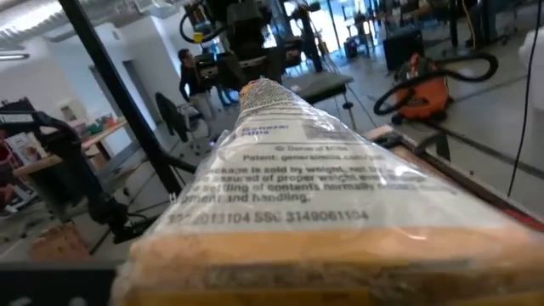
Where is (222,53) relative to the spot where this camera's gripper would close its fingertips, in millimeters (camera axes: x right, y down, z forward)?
(-87, -181, 331)

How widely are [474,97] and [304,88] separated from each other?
2529 mm

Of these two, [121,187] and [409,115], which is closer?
[409,115]

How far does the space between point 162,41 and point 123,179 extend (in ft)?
10.47

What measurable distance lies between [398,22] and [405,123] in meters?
2.94

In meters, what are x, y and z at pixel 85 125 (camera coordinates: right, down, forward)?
(-2.223, -0.357, 3.298)

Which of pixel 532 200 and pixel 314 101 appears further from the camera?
pixel 532 200

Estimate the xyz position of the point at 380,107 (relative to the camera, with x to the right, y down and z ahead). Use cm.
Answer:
(117.2, -50.3, 291.7)

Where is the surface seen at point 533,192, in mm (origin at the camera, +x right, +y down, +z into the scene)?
(1505, 214, 1560)

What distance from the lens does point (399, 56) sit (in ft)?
14.55

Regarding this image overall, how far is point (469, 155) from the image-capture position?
2.05 metres

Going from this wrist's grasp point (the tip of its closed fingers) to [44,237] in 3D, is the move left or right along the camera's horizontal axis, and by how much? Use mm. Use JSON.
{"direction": "left", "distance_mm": 2073}

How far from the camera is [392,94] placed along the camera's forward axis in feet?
9.56

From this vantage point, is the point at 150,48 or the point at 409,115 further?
the point at 150,48

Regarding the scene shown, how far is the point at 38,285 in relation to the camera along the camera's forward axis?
0.115ft

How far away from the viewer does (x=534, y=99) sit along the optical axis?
2377mm

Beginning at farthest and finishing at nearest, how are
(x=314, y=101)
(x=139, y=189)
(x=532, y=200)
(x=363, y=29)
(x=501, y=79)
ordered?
(x=363, y=29)
(x=139, y=189)
(x=501, y=79)
(x=532, y=200)
(x=314, y=101)

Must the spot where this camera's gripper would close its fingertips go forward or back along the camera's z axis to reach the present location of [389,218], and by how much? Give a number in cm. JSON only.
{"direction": "back", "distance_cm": 5.5}

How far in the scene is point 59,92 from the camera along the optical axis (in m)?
4.34

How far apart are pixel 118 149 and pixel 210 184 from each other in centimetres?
400.2

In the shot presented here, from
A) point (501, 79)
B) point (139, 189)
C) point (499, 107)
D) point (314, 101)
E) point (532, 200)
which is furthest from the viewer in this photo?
point (139, 189)

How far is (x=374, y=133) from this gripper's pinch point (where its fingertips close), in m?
0.98

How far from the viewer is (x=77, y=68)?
14.833ft

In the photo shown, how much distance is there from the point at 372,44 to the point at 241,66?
5468 mm

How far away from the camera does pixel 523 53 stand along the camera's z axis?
2245 millimetres

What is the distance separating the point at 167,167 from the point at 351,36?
522.6 cm

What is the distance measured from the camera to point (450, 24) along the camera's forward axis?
4.33 meters
